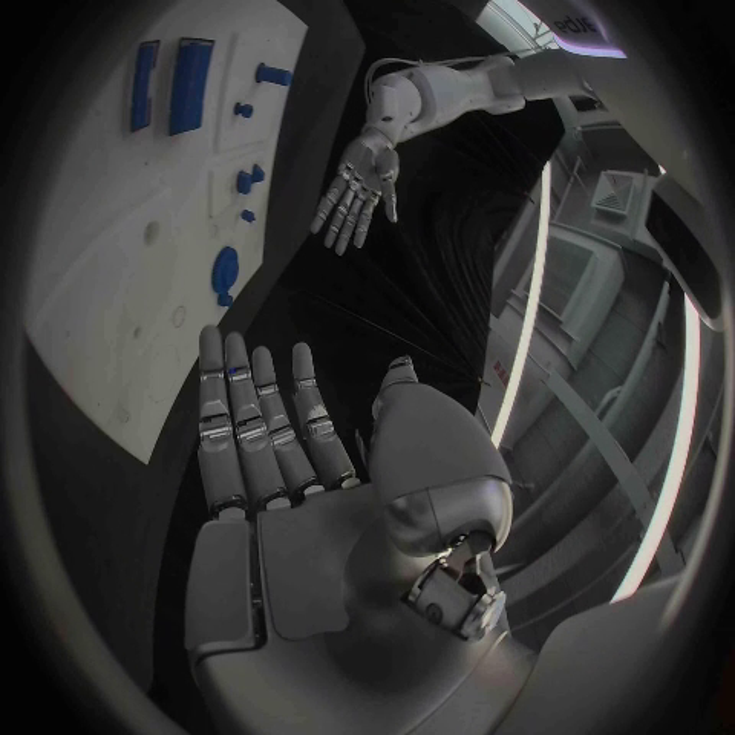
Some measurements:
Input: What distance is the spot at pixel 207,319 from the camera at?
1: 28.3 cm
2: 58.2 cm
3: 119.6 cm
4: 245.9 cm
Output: 1
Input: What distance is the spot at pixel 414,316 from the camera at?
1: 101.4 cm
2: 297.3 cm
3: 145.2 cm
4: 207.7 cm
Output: 1
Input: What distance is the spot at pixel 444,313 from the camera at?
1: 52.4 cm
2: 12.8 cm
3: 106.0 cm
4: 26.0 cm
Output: 3
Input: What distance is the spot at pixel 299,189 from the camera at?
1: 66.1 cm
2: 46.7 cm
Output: 2
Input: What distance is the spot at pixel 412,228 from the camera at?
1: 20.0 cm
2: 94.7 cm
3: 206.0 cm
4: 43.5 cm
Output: 2
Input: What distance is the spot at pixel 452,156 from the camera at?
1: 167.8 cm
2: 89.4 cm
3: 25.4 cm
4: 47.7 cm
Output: 2
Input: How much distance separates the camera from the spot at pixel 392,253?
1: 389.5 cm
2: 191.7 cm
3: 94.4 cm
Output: 3
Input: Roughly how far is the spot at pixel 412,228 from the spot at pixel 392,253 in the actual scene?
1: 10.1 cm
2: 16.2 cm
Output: 2
